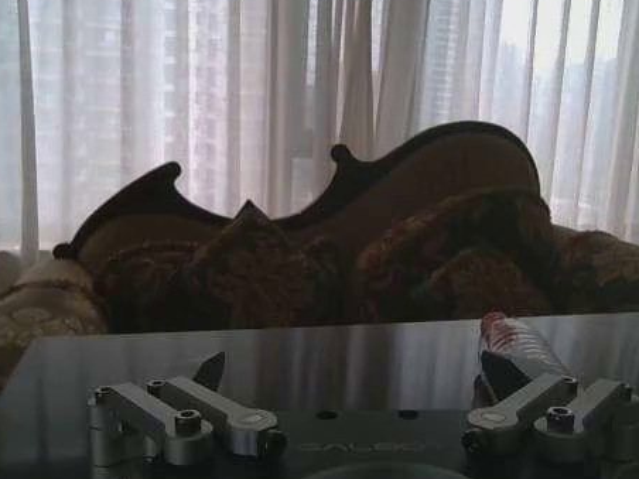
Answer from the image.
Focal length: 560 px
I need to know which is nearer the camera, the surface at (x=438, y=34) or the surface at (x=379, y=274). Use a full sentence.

Of the surface at (x=379, y=274) and the surface at (x=438, y=34), the one nearer the lens is the surface at (x=379, y=274).

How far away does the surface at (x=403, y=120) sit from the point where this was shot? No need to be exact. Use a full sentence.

Looking through the camera, the surface at (x=403, y=120) is about 2.5 metres away.

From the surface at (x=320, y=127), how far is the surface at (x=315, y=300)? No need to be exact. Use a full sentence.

The 3D distance between the surface at (x=320, y=127) and the surface at (x=315, y=300) comes to 1.1 metres.

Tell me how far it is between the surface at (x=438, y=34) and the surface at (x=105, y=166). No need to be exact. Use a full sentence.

The Euclidean distance from the surface at (x=438, y=34) to the surface at (x=105, y=166) measures 1.6 metres.

